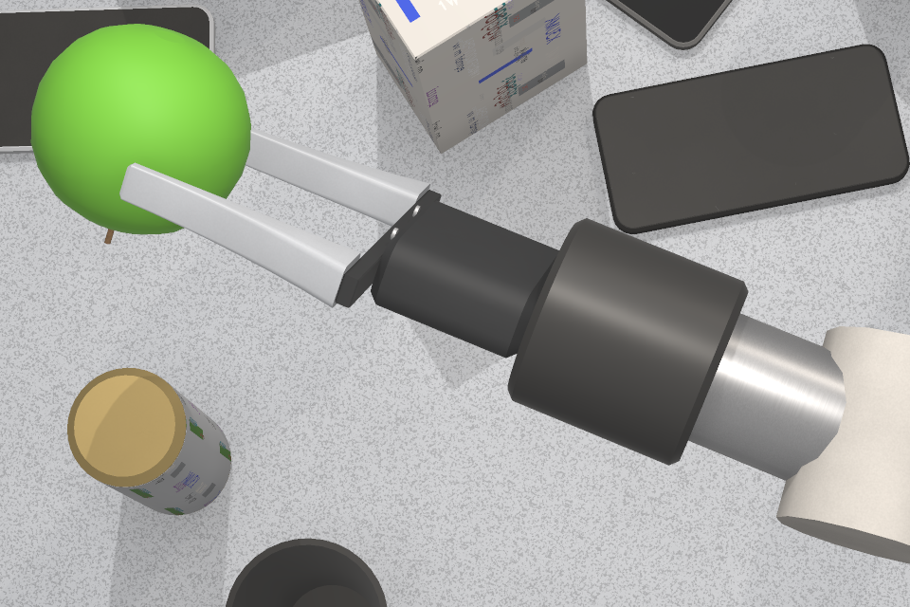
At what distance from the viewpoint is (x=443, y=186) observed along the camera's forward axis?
3.832 ft

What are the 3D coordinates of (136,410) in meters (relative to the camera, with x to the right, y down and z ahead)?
(-0.140, 0.047, 1.020)

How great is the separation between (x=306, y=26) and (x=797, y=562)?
1.203 feet

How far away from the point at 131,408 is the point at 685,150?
315 mm

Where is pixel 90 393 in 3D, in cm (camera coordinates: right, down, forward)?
(-16.1, 3.9, 102.2)

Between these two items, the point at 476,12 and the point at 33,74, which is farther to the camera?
the point at 33,74

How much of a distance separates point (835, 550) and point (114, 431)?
355 mm

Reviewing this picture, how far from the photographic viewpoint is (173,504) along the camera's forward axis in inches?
43.18

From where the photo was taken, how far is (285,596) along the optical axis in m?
1.107

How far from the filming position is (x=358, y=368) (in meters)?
1.153

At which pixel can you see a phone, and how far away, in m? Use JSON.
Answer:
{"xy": [750, 138], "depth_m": 1.154}

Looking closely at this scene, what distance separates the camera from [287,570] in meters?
1.075

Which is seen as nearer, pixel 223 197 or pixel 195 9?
pixel 223 197

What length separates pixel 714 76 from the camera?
1161 millimetres

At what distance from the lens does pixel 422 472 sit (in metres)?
1.141

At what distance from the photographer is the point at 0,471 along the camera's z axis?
1155 millimetres

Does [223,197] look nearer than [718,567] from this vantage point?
Yes

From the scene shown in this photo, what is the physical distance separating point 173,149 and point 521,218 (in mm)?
338
